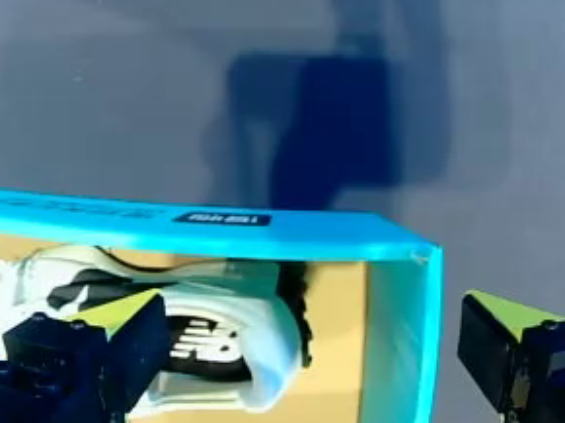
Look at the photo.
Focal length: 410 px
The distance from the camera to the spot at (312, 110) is 12.4 in.
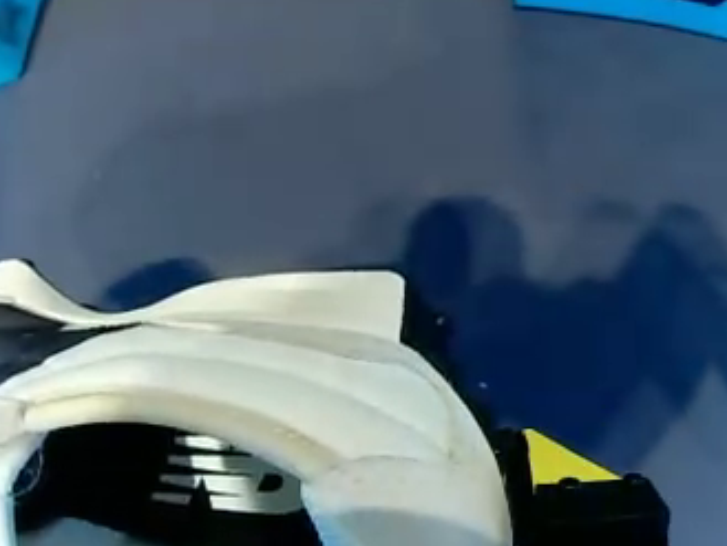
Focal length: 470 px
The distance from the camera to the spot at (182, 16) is 11.1 in.
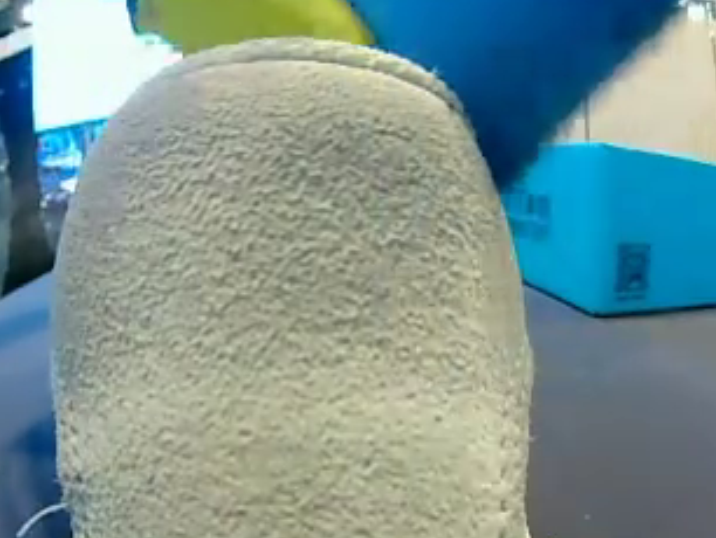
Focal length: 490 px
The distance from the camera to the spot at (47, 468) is 6.9 in.
